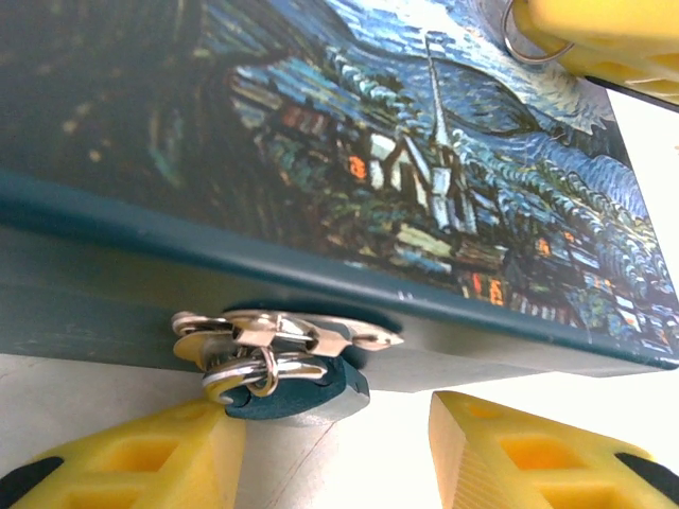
Input: Find the hasp and give the pixel. Don't guess: give "n/a" if it isn't shown.
Output: column 309, row 334
Input: What's the depth to the tin at column 319, row 127, in centimetres? Don't guess: give "n/a" if it isn't shown.
Output: 4.7
Input: which is nearer, the spot at pixel column 57, row 91 or the spot at pixel column 35, row 443
Output: spot at pixel column 57, row 91
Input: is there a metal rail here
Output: no
